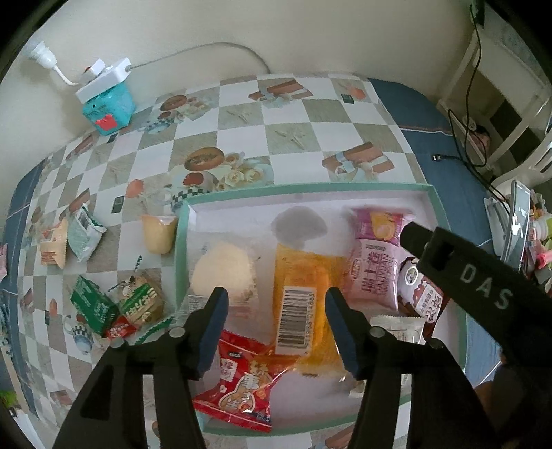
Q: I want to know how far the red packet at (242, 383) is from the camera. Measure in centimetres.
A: 12.9
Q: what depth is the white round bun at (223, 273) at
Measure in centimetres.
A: 15.8
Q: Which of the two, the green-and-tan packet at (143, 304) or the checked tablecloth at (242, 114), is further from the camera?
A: checked tablecloth
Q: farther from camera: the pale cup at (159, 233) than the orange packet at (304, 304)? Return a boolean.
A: true
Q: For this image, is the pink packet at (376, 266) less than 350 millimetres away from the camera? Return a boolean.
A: true
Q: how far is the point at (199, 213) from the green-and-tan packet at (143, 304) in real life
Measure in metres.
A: 0.111
